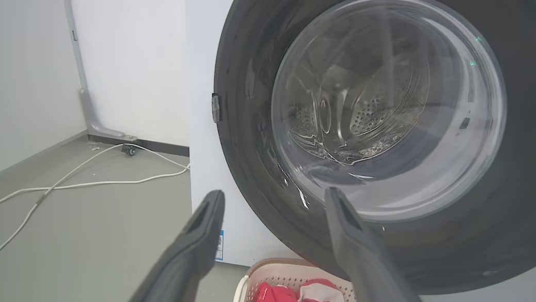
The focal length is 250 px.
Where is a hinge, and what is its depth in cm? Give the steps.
Location: (215, 108)
Edge pixels: (214, 92), (217, 122)
Size in the image = sqrt((217 - 214)**2 + (122 - 92)**2) = 30 px
True size ~ 4.8 cm
Distance = focal length * true size / size in the image = 250 * 4.8 / 30 = 40.0 cm
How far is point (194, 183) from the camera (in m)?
0.542
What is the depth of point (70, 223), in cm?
75.6
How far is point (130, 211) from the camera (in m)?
0.837
